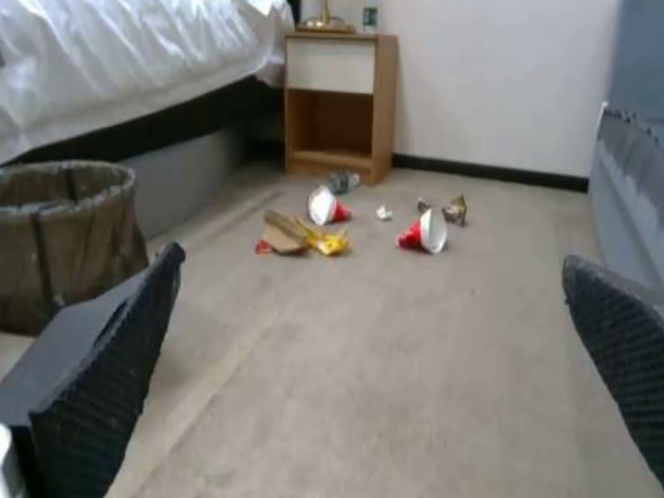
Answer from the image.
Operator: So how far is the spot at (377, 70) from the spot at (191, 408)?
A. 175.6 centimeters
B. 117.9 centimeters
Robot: B. 117.9 centimeters
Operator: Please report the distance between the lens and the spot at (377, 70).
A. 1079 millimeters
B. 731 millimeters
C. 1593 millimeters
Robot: C. 1593 millimeters
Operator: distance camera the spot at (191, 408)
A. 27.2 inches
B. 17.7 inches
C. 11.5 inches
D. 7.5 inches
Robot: A. 27.2 inches
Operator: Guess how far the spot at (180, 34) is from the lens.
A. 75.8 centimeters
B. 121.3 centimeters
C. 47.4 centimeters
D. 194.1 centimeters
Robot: B. 121.3 centimeters
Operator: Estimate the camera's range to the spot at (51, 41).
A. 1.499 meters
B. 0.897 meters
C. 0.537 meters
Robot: B. 0.897 meters
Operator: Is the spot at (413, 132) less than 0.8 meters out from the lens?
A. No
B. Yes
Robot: A. No
